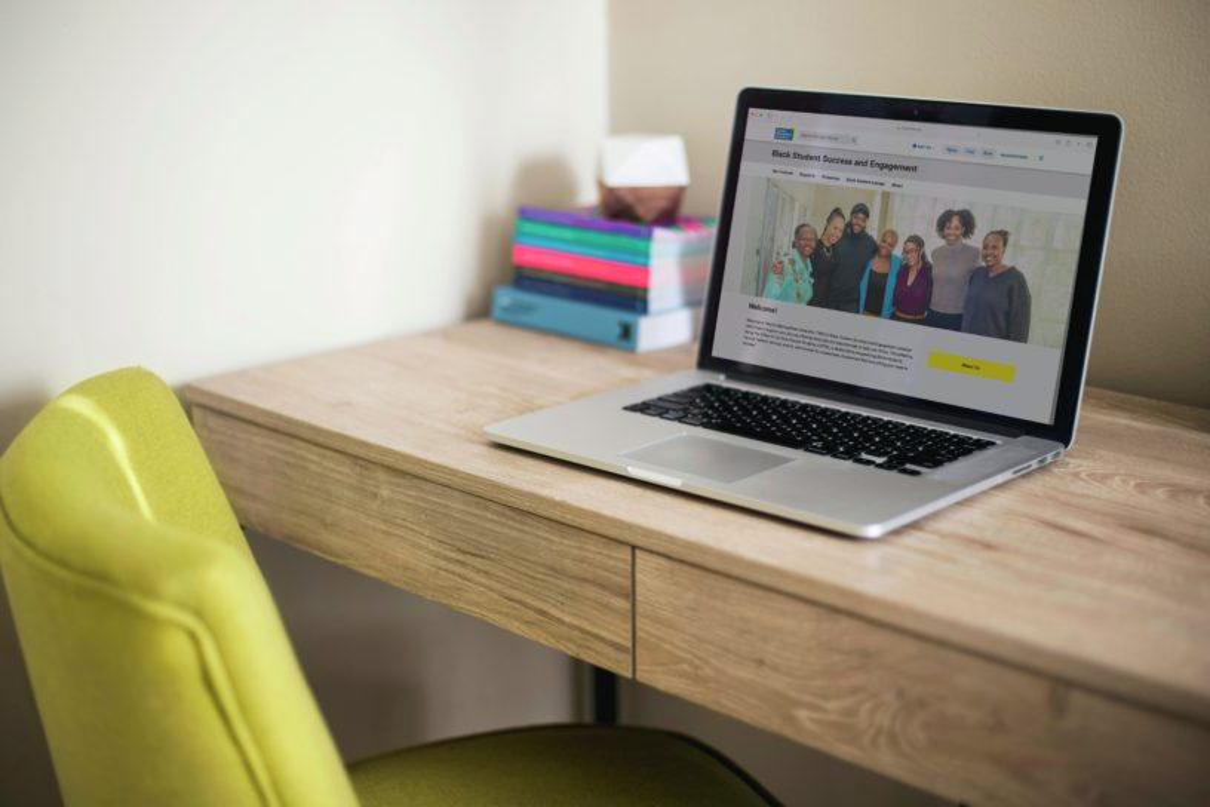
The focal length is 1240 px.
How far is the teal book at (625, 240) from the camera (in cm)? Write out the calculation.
Edges: (513, 238), (711, 244)
True size ≈ 23.9 cm
Size in the image = sqrt((711 - 513)^2 + (244 - 238)^2) = 198 px
Distance = focal length * true size / size in the image = 1240 * 23.9 / 198 = 149.7 cm
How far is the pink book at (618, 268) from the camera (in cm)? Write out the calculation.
Edges: (511, 259), (707, 276)
True size ≈ 23.7 cm
Size in the image = sqrt((707 - 511)^2 + (276 - 259)^2) = 197 px
Distance = focal length * true size / size in the image = 1240 * 23.7 / 197 = 149.2 cm
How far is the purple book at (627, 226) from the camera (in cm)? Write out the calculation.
Edges: (516, 217), (713, 231)
True size ≈ 23.9 cm
Size in the image = sqrt((713 - 516)^2 + (231 - 217)^2) = 197 px
Distance = focal length * true size / size in the image = 1240 * 23.9 / 197 = 150.4 cm
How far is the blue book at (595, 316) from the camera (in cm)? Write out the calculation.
Edges: (490, 308), (697, 333)
True size ≈ 24.8 cm
Size in the image = sqrt((697 - 490)^2 + (333 - 308)^2) = 209 px
Distance = focal length * true size / size in the image = 1240 * 24.8 / 209 = 147.1 cm
